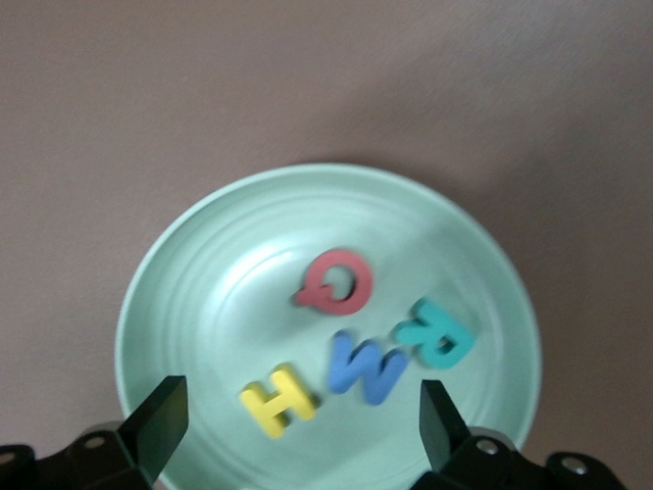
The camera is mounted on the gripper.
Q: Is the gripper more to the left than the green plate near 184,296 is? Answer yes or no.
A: No
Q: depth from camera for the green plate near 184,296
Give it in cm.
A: 20.2 cm
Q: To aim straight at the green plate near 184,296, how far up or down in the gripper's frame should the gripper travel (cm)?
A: 3.5 cm up
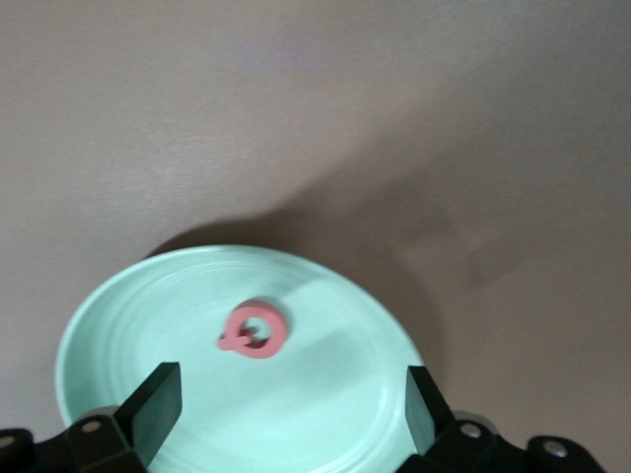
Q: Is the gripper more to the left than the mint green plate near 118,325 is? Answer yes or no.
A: No
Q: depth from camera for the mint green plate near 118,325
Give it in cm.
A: 20.8 cm
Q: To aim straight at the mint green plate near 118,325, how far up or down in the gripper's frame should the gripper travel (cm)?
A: 1.2 cm up
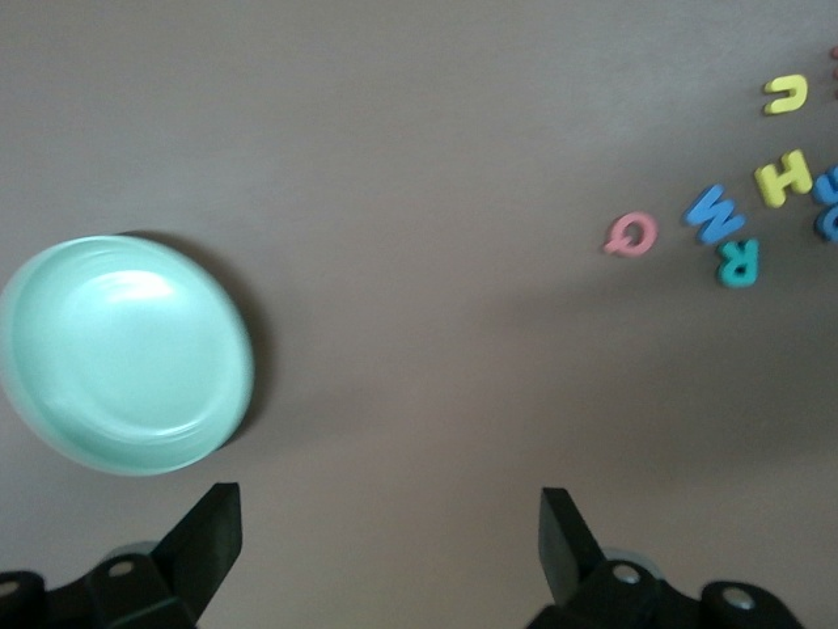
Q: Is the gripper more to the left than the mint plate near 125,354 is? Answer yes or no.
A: No
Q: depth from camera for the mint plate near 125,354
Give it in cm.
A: 42.2 cm
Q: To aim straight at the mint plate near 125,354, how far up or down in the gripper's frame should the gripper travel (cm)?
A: 1.1 cm up
